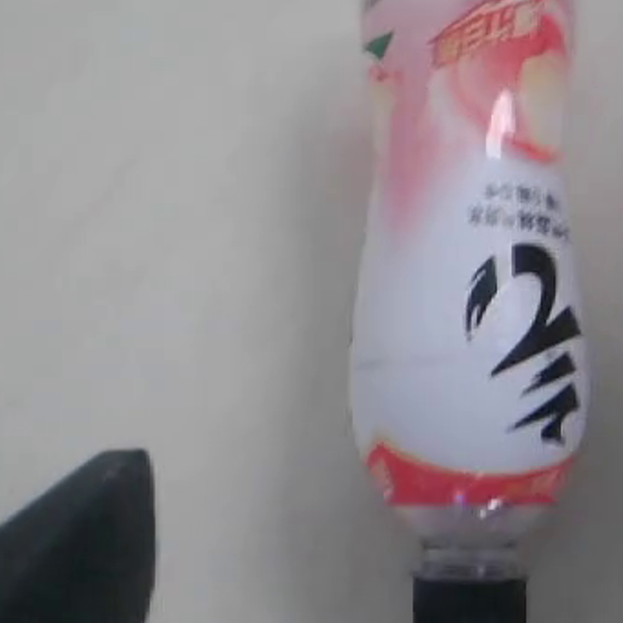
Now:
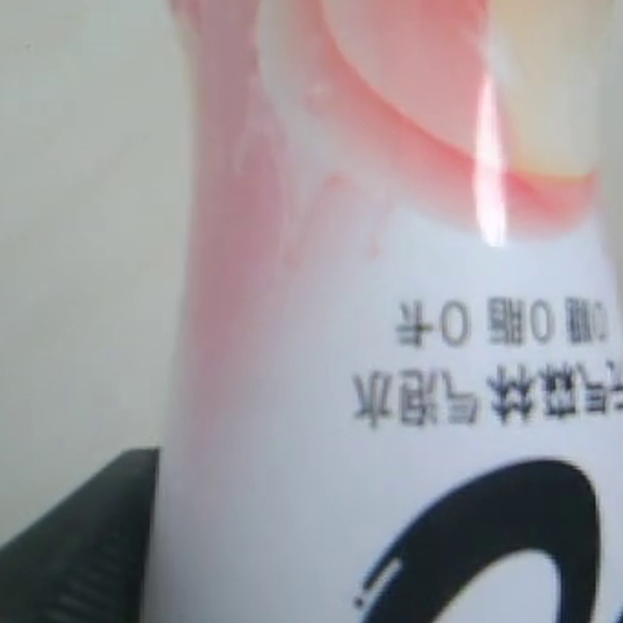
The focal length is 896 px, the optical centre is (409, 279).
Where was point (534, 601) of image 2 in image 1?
moved
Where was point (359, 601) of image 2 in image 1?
moved
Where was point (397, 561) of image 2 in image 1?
moved
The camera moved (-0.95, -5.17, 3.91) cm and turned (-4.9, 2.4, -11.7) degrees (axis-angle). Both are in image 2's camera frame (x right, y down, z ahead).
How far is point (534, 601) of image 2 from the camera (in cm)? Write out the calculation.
Same point in image 1: it moved, so can't triangulate
Depth ≈ 8.0 cm
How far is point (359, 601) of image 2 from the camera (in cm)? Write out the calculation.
Same point in image 1: it moved, so can't triangulate
Depth ≈ 7.8 cm
